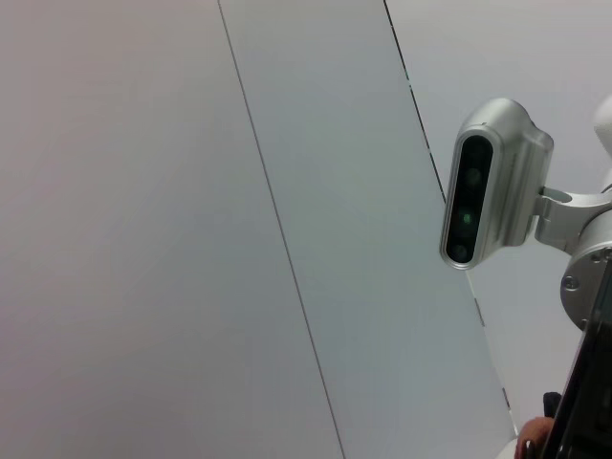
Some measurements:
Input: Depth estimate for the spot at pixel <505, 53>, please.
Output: approx. 81.3 cm
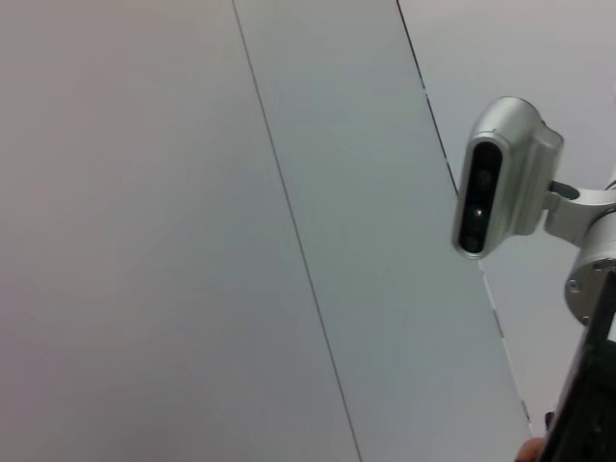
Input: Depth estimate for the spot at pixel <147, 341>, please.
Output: approx. 51.0 cm
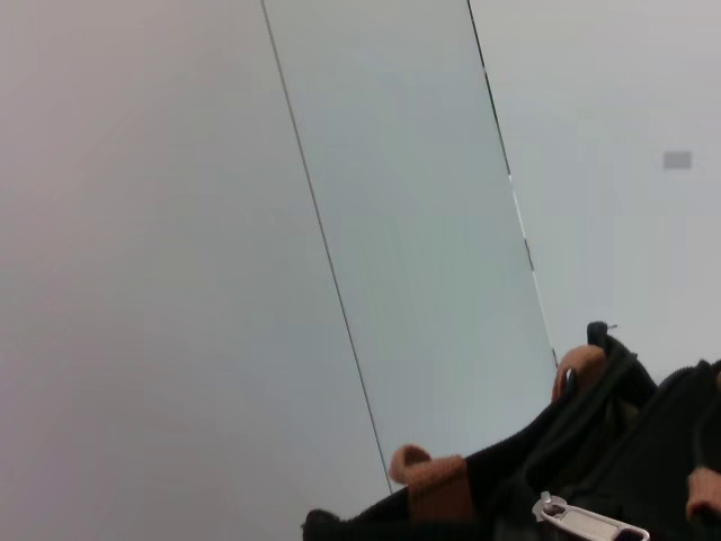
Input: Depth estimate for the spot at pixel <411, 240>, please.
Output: approx. 77.2 cm
